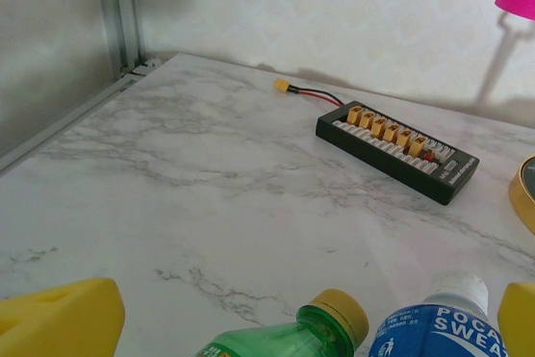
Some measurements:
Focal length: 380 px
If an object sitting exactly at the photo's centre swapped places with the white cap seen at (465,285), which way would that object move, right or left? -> right
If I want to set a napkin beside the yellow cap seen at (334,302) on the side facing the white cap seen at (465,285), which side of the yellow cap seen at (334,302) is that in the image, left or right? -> right
